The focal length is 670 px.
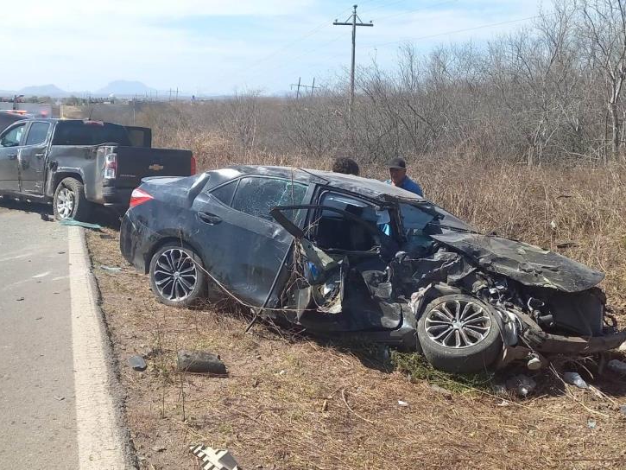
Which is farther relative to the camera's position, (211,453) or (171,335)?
(171,335)

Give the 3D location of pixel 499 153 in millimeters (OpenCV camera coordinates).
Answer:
(4706, -2062, 17063)

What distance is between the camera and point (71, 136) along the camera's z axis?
11.7 m

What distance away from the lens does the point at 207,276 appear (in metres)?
6.37

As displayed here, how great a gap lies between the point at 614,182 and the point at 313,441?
7294mm

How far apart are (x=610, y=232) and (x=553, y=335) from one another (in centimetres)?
399

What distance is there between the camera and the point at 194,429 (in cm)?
402

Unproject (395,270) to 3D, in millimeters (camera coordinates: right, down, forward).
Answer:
(684, 297, 5558)

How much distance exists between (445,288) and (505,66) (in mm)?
15555

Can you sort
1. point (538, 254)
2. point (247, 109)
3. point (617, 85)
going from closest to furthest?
point (538, 254), point (617, 85), point (247, 109)

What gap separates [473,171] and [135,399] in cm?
881

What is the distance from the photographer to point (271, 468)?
3.71 m

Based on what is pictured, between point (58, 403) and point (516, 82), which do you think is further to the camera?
point (516, 82)

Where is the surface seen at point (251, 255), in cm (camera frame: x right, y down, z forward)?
(-56, 18, 605)

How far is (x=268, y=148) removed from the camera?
20.3 m

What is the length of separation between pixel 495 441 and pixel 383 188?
2.62 metres

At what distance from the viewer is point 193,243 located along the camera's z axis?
21.2 feet

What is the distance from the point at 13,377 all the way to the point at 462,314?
337 centimetres

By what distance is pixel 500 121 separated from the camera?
1798 cm

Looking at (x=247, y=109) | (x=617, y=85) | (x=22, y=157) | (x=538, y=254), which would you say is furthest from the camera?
(x=247, y=109)

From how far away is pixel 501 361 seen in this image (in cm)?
506

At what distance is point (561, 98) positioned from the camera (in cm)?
1696

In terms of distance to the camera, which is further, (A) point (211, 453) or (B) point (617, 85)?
(B) point (617, 85)
